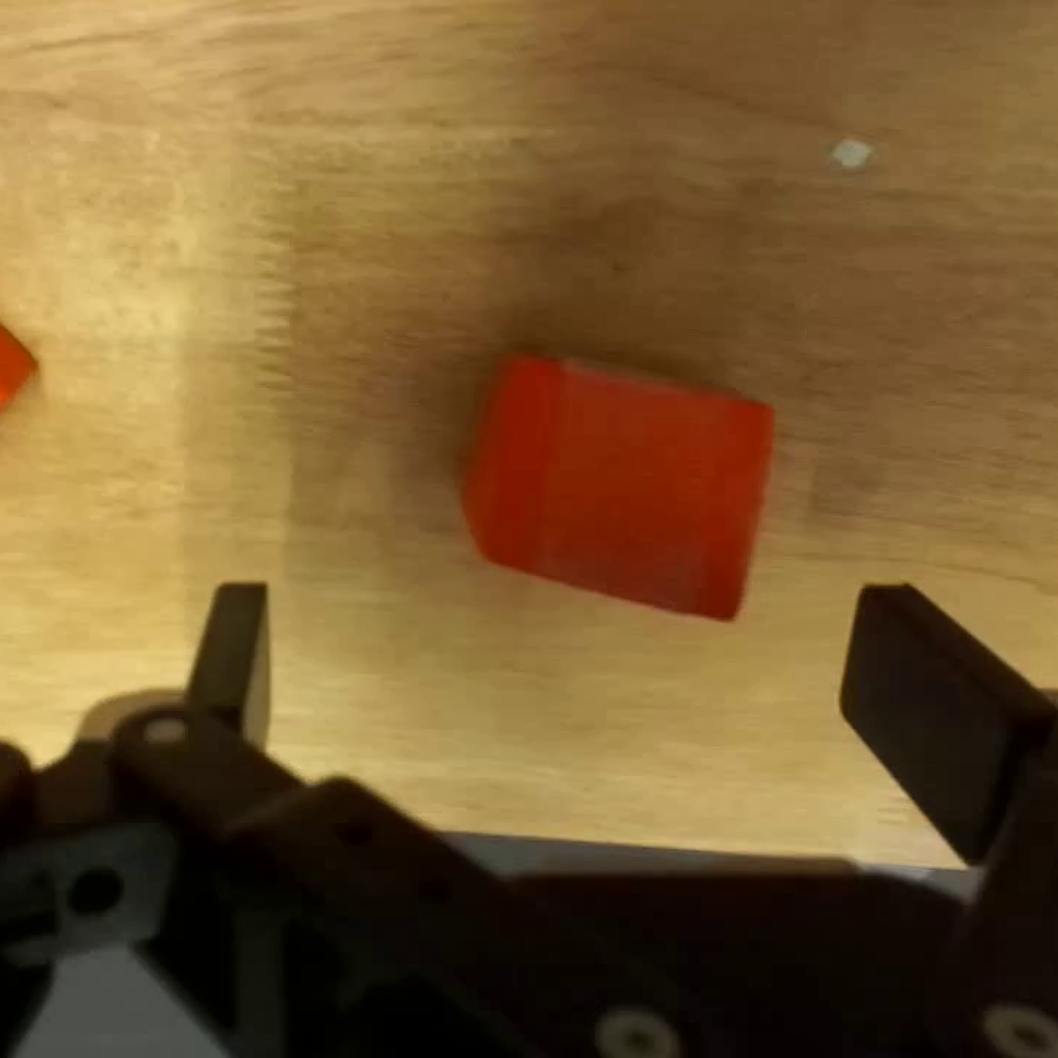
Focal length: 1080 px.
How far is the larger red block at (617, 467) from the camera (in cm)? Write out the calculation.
Physical span ≈ 3.2 cm
Edges: (591, 590), (637, 376)
Span in pixels = √((637 − 591)² + (590 − 376)²) = 219 px
Distance from the camera = focal length × physical span / span in pixels = 1080 × 3.2 / 219 = 15.8 cm
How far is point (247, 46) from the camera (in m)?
0.160
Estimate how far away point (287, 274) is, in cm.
17.7
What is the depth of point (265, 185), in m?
0.170
